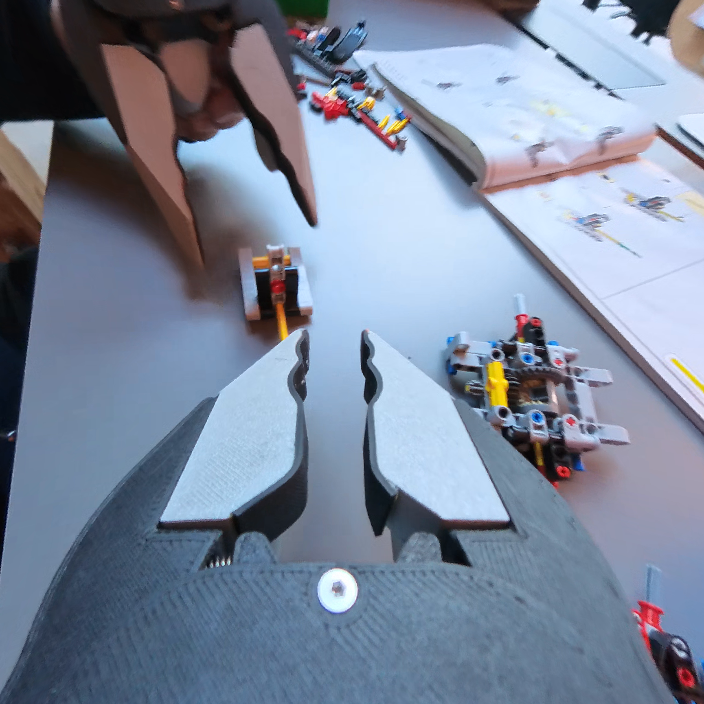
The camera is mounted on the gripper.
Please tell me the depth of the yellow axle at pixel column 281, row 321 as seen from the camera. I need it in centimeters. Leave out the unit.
18
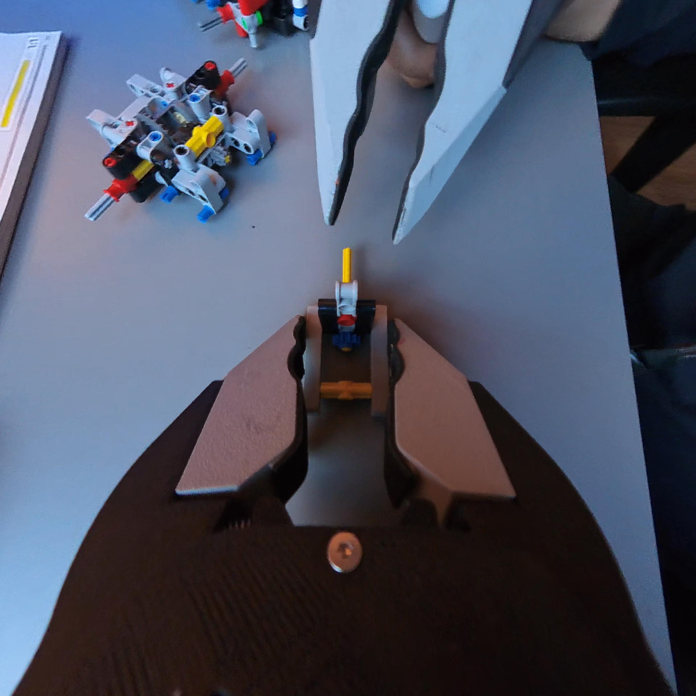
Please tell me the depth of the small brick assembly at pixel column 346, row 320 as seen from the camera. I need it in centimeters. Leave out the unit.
13
